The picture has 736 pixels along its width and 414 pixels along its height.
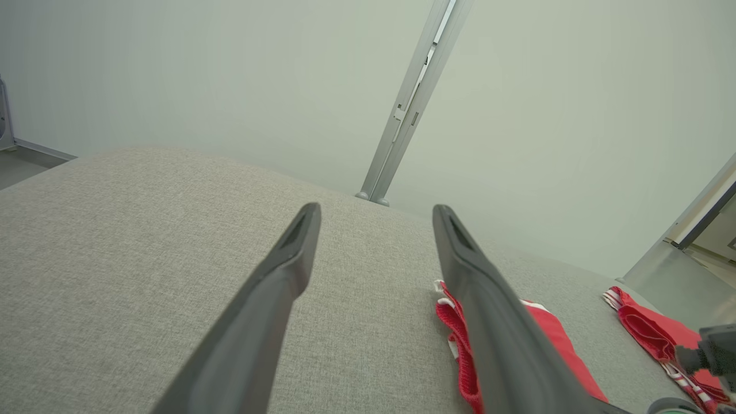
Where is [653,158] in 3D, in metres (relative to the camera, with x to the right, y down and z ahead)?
(0.838, -0.113, 0.788)

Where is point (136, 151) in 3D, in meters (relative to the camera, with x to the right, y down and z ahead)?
(-0.333, -0.065, 0.390)

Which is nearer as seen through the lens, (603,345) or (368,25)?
(603,345)

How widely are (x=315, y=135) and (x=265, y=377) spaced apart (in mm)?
714

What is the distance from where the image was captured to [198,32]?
0.621 metres

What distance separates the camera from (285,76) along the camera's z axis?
2.195ft

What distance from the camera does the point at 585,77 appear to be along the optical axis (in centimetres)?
68.6

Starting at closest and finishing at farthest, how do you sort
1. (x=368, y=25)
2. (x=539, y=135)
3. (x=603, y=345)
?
(x=603, y=345), (x=368, y=25), (x=539, y=135)

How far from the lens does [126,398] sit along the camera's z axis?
0.154 m

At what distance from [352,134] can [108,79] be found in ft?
2.028

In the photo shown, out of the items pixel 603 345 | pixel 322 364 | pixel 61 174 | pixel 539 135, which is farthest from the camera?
pixel 539 135

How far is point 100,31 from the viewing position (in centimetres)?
61.1

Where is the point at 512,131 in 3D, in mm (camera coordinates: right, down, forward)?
(383, -176, 744)

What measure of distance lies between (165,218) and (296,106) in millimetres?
489

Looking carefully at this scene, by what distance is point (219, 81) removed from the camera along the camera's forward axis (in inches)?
26.39

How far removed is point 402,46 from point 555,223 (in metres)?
0.712

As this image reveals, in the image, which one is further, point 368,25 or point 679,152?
point 679,152

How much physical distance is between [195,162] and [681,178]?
50.78 inches

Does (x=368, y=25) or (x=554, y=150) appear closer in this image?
(x=368, y=25)

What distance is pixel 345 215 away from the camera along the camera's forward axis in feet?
1.342

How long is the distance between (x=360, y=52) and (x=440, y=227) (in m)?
0.658

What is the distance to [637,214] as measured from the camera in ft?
2.861

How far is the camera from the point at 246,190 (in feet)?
1.238
